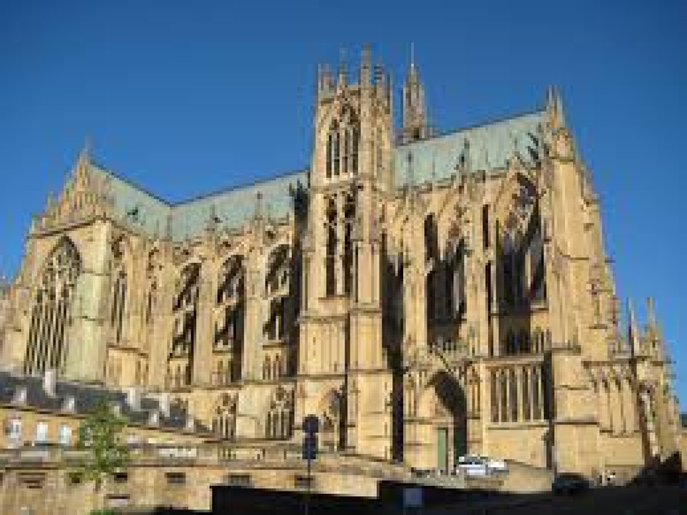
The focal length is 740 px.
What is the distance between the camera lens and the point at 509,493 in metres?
36.4

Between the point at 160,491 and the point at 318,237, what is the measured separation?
24300 mm

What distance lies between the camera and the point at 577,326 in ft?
152

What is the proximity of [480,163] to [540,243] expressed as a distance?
10.2 metres

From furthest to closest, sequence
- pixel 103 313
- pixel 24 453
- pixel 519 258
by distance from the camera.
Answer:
pixel 103 313
pixel 519 258
pixel 24 453

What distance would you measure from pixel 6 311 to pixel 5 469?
28943 millimetres

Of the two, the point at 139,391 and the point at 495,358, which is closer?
the point at 495,358

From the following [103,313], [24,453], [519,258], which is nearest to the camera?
[24,453]

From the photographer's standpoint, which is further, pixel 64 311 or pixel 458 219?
pixel 64 311

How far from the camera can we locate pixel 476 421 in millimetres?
45000

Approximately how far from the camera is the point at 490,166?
58688mm

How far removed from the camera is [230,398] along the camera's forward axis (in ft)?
195

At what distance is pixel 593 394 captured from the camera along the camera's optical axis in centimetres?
4566

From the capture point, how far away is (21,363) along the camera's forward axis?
210ft

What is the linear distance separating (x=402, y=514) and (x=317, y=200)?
35.9 meters

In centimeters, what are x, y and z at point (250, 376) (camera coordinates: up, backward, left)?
(-920, -5756, 723)

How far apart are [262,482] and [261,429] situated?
57.4ft

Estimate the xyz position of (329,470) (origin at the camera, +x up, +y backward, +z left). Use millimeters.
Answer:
(-10751, -37438, 723)

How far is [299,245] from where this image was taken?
6197cm

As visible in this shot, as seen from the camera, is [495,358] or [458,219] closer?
[495,358]

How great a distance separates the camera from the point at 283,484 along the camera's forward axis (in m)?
38.0

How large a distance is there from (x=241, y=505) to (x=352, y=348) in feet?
89.2

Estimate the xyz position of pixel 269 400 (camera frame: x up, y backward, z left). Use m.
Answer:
(-10.84, -56.34, 5.63)
